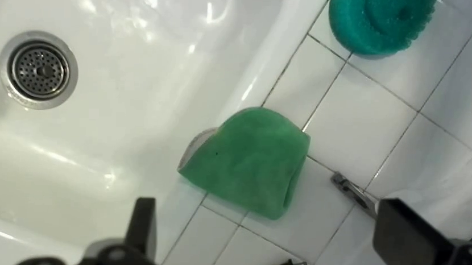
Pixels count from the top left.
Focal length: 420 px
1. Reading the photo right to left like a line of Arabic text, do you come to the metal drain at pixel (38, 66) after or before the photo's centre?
after
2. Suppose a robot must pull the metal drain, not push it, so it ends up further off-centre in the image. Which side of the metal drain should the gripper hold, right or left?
left
